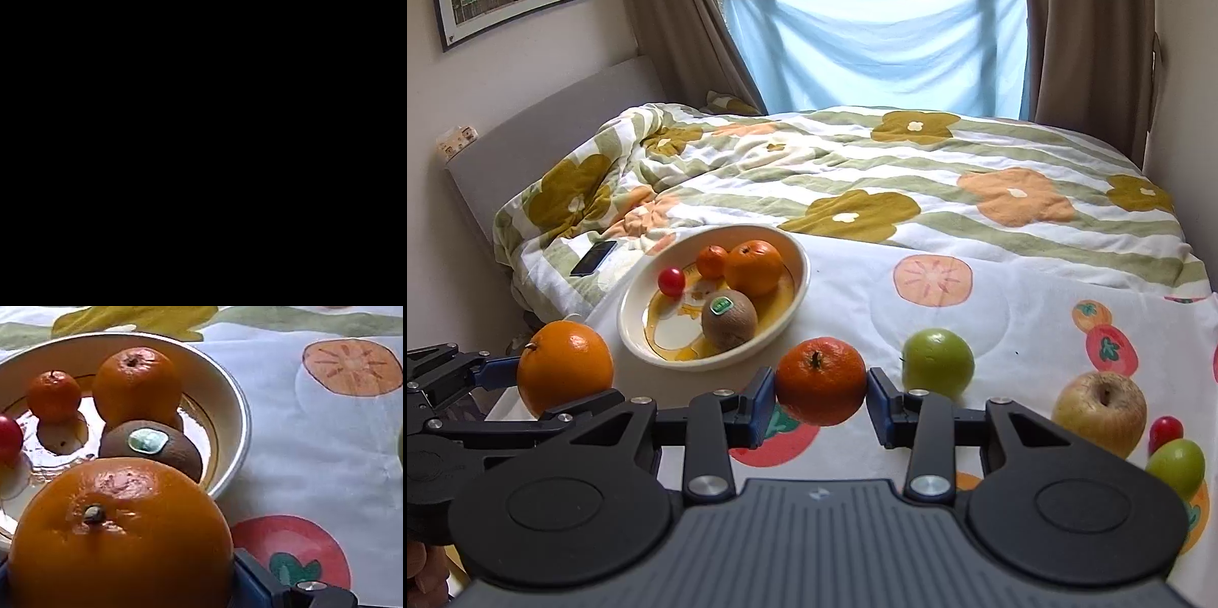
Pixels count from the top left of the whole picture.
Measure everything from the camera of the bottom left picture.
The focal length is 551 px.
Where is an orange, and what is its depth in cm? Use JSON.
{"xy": [119, 565], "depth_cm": 11.7}
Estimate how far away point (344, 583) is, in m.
0.267
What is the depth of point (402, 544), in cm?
27.8
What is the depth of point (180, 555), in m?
0.119
